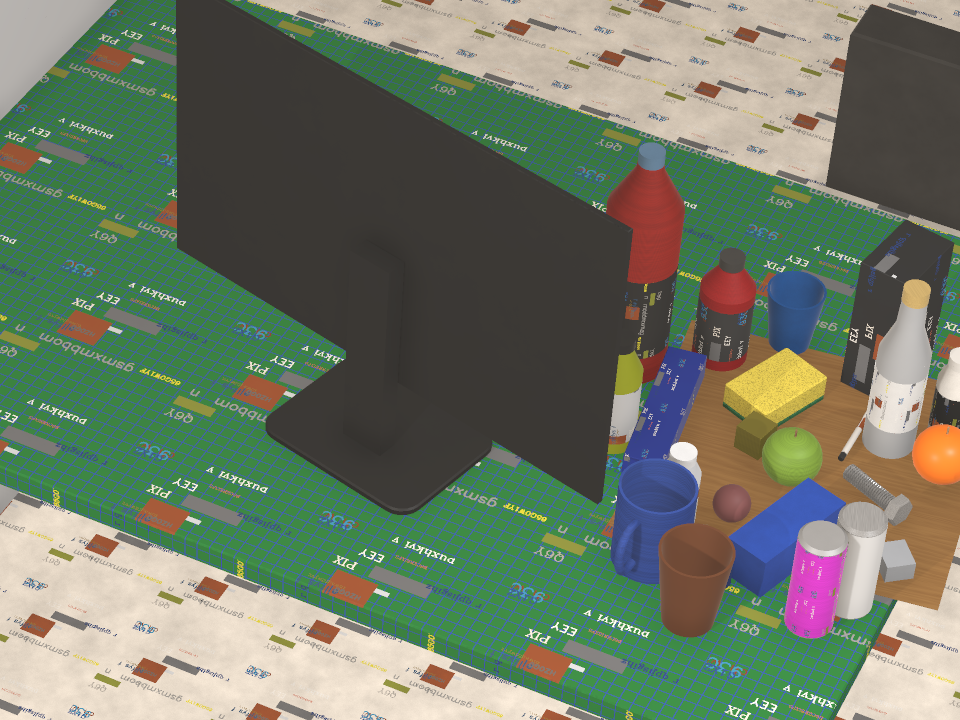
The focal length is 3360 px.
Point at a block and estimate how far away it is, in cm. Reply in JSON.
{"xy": [779, 535], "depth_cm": 364.0}
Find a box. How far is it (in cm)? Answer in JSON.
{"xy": [666, 406], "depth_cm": 381.1}
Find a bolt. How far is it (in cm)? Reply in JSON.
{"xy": [879, 495], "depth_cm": 374.1}
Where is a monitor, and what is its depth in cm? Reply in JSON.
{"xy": [397, 267], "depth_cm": 358.6}
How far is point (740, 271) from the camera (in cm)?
383.6
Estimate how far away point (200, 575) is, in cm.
451.9
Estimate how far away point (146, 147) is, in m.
4.16
